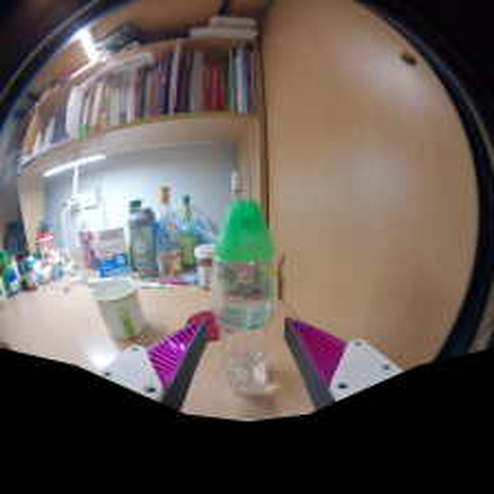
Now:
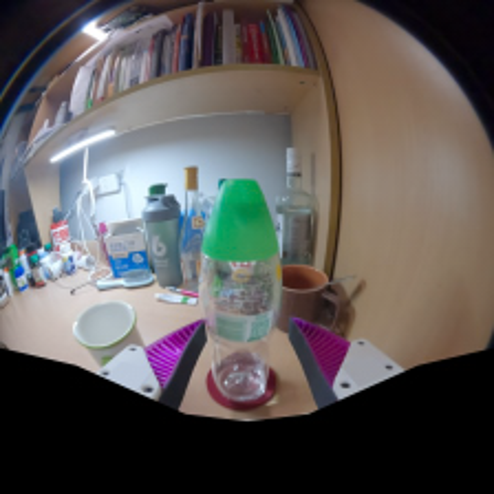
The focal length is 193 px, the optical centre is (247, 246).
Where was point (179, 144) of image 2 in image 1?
[149, 166]
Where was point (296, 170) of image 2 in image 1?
[238, 188]
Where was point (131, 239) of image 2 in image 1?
[115, 243]
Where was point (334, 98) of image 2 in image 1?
[265, 134]
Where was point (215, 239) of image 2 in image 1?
moved
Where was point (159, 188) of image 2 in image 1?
[137, 203]
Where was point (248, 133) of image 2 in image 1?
[204, 157]
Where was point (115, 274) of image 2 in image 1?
[102, 274]
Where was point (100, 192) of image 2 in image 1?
[81, 206]
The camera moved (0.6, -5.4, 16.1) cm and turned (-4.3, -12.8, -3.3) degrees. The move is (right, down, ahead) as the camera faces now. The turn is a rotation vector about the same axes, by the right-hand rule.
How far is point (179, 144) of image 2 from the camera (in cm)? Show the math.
In image 1: (149, 166)
Lens distortion: too large to triangulate
Depth: about 58.5 cm
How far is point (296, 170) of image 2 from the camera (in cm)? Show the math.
In image 1: (238, 188)
Lens distortion: too large to triangulate
Depth: about 35.2 cm
